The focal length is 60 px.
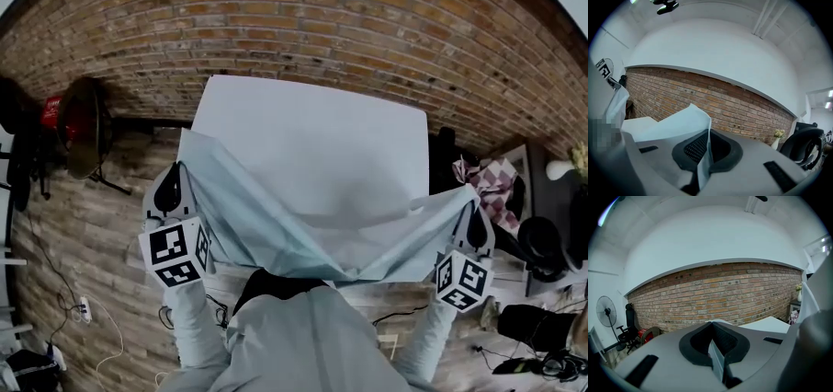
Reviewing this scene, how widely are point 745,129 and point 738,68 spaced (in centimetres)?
72.4

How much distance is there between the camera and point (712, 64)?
53.6 centimetres

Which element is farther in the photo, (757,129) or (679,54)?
(757,129)

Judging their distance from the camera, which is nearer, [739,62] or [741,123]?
[739,62]

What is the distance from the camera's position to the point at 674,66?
54.4cm

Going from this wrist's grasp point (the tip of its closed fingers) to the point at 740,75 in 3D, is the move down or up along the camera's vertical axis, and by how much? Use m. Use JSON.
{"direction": "up", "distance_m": 0.300}

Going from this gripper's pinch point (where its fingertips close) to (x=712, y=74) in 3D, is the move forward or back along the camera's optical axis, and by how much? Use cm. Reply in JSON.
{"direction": "forward", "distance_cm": 45.7}

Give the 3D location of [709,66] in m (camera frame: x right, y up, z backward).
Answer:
(-0.007, 0.340, -0.535)

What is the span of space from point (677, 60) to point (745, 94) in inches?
36.06

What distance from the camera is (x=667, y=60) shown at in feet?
1.779

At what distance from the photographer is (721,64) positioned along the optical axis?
53.7cm

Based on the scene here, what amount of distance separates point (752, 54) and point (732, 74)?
0.504m

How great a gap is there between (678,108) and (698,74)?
472mm

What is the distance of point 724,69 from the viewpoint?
53.3cm

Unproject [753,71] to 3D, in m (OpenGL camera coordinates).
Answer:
(0.504, 0.332, -0.535)

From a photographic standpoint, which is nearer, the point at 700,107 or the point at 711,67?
the point at 711,67

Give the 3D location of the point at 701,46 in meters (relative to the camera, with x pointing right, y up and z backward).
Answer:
(-0.102, 0.650, -0.556)

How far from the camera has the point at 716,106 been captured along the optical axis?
64.2 cm

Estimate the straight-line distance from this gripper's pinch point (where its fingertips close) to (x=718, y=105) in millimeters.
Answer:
546

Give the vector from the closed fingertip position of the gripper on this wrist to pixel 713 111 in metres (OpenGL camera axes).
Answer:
(0.037, -0.071, -0.531)

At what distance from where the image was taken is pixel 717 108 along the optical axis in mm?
641

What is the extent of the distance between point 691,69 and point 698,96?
31.1 cm

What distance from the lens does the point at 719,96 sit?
651 mm

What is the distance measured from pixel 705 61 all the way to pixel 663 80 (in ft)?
2.113

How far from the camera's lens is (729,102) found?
646 mm
